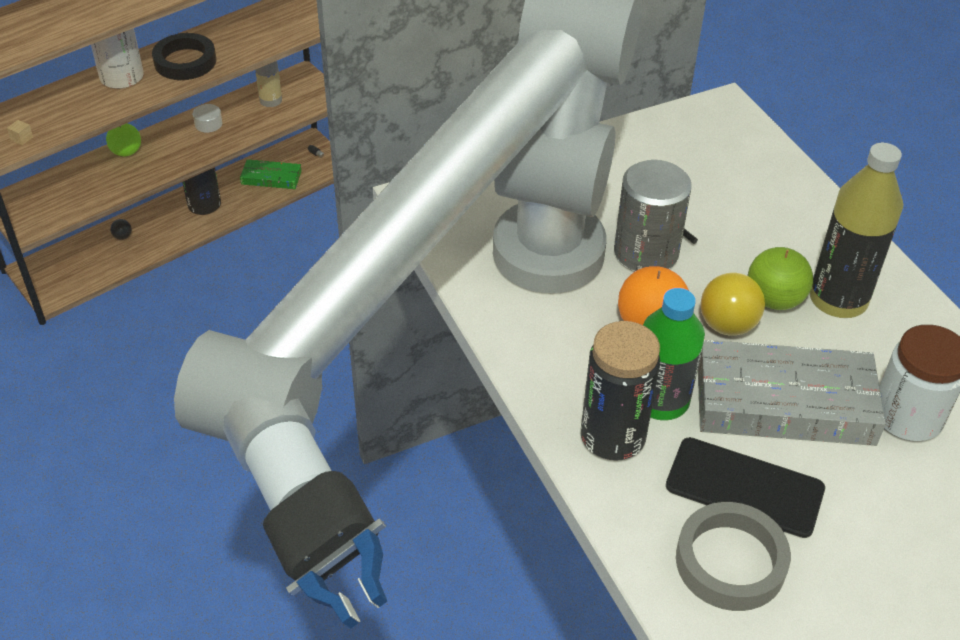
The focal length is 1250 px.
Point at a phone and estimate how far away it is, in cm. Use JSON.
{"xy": [746, 484], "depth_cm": 119.2}
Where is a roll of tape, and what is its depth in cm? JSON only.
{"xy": [716, 587], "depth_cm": 109.7}
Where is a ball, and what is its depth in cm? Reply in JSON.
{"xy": [732, 304], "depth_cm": 128.7}
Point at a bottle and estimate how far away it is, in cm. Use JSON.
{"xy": [676, 352], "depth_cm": 118.0}
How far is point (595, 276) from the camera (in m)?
1.385
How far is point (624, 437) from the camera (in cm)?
118.6
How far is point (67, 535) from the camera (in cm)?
195.2
